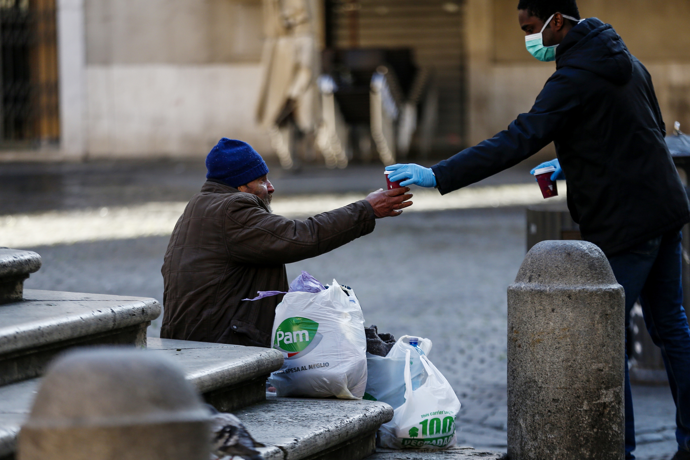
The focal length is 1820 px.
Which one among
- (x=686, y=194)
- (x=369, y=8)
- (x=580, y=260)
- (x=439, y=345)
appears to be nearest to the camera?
(x=580, y=260)

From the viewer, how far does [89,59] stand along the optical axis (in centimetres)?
3873

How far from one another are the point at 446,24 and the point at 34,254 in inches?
1271

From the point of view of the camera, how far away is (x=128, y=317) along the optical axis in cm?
635

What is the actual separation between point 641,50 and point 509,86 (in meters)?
2.79

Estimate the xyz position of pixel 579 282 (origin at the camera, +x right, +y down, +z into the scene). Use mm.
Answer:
(810, 182, 6283)

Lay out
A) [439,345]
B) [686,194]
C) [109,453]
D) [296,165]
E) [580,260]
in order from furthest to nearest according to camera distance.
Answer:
1. [296,165]
2. [439,345]
3. [686,194]
4. [580,260]
5. [109,453]

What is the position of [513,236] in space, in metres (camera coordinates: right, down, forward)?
(1.73, 0.07, 18.71)

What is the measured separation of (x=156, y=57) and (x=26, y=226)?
19.3m

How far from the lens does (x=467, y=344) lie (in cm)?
1135

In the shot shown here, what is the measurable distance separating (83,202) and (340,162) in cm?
1104

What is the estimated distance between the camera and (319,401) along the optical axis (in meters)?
6.67

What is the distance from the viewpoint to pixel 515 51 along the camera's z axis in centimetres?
3751

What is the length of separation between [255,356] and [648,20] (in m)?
31.2

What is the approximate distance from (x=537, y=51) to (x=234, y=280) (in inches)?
64.3

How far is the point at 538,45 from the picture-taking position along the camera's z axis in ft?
24.3

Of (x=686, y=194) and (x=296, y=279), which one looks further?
(x=686, y=194)

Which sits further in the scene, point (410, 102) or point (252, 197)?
point (410, 102)

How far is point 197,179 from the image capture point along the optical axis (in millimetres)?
29096

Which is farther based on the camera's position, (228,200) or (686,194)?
(686,194)

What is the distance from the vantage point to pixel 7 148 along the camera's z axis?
4005 cm

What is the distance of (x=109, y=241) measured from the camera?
18.3m

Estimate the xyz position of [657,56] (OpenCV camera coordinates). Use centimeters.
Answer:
(631, -351, 3677)
